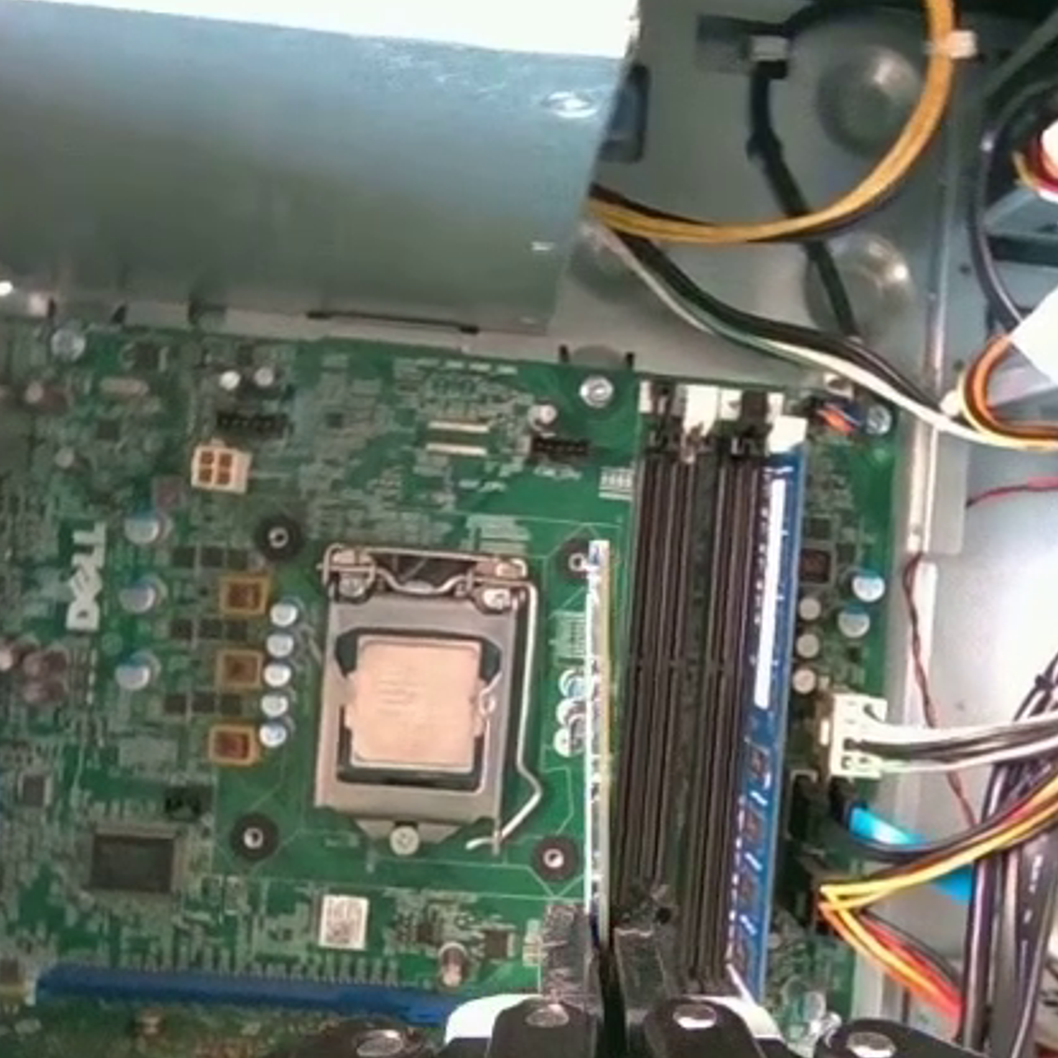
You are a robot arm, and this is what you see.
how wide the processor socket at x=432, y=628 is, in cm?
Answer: 5.0
